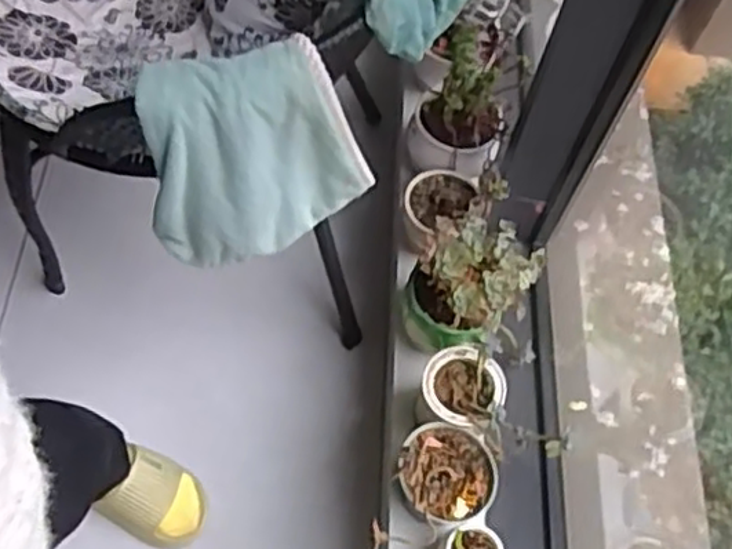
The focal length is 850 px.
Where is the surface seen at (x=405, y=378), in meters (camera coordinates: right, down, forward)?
(0.057, 0.148, 1.201)

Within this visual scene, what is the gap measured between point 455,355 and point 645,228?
0.55 m

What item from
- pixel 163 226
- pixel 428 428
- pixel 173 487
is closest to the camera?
pixel 163 226

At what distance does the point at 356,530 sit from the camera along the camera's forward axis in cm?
122.0

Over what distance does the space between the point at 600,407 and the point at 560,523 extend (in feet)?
0.83

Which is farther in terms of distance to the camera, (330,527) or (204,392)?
(204,392)

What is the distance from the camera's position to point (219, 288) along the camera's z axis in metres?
1.42

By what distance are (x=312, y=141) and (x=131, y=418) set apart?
690 millimetres

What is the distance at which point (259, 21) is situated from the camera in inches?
39.48

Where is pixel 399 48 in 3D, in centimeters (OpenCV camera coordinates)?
(3.2, -21.6, 81.2)

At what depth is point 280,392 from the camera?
135.8cm

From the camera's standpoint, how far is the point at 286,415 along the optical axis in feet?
4.40

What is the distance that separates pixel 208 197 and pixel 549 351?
1.908 ft

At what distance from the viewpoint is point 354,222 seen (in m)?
1.54

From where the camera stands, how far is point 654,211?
4.877 ft

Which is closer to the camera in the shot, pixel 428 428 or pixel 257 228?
pixel 257 228

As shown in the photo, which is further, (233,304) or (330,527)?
(233,304)

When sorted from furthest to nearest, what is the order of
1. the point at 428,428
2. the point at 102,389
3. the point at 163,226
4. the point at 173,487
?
the point at 102,389
the point at 173,487
the point at 428,428
the point at 163,226

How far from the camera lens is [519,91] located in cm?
130.5

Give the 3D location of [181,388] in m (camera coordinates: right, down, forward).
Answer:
(-0.299, 0.184, 1.366)

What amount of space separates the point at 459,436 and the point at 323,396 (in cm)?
34.4

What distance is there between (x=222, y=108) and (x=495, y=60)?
0.62 meters

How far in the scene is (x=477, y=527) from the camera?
104.1 cm
